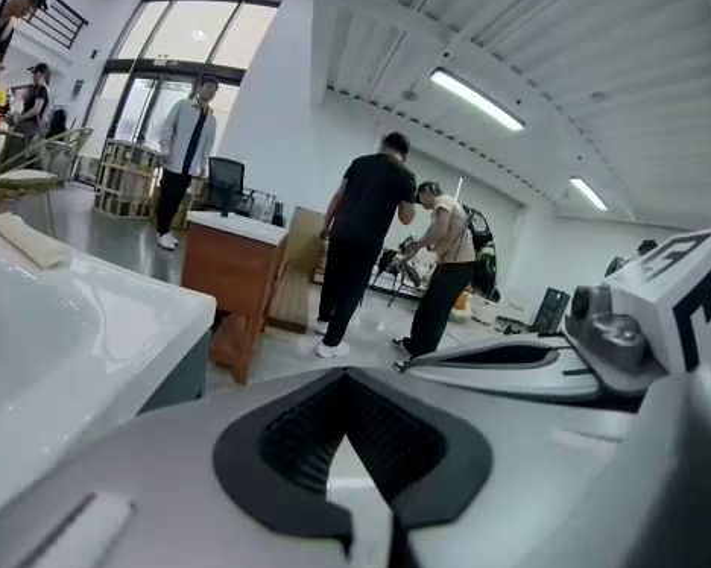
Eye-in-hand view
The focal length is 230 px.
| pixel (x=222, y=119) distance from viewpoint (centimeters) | 283 |
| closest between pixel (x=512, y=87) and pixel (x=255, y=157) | pixel (x=512, y=87) |
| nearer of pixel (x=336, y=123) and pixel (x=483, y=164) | pixel (x=336, y=123) |
